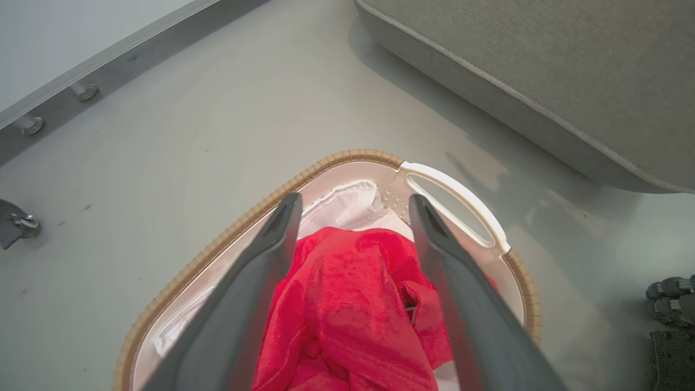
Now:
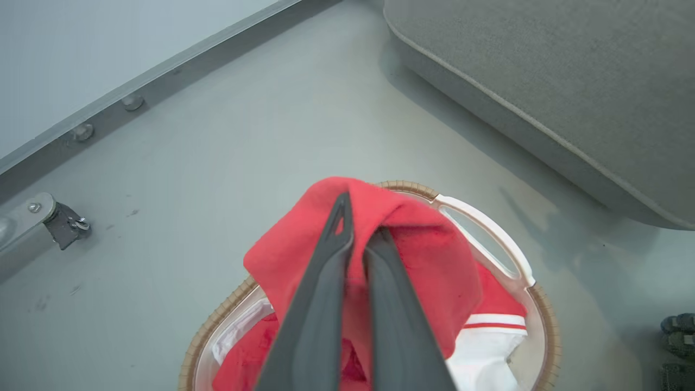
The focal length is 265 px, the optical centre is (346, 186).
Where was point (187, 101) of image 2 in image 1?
[143, 88]
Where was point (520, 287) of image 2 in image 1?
[495, 255]
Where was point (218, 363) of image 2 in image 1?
[163, 358]
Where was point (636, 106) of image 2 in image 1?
[608, 59]
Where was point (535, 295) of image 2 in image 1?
[511, 262]
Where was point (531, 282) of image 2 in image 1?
[506, 249]
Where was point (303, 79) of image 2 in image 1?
[268, 60]
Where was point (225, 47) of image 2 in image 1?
[185, 30]
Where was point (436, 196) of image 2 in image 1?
[402, 164]
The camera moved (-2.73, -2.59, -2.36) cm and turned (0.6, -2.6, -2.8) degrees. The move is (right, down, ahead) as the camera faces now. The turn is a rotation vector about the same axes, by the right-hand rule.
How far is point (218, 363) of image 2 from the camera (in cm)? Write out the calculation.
Same point in image 1: (163, 358)
Lens distortion: too large to triangulate
Estimated depth ≈ 22.4 cm
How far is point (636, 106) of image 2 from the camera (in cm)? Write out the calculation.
Same point in image 1: (608, 59)
Lens distortion: too large to triangulate
Estimated depth ≈ 25.6 cm
